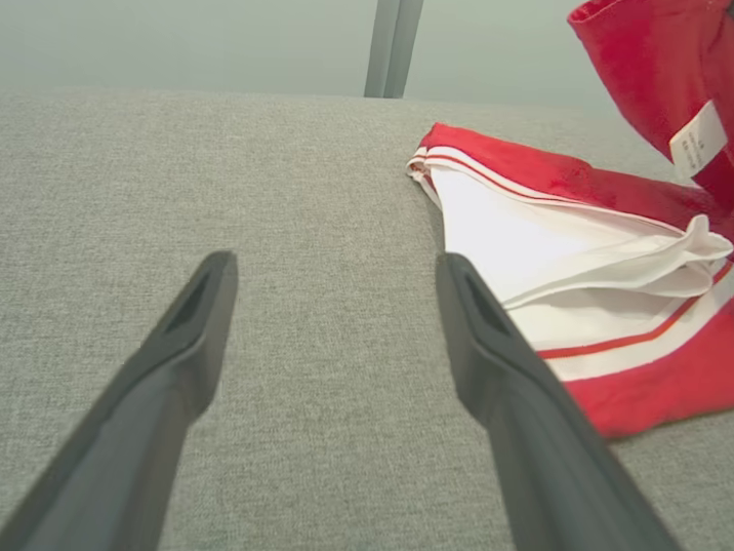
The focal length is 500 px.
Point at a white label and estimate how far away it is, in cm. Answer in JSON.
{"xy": [696, 143], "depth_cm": 23.9}
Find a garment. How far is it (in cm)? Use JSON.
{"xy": [637, 269], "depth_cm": 23.1}
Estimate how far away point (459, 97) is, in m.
0.811
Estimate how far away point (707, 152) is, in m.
0.241
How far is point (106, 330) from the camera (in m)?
0.211
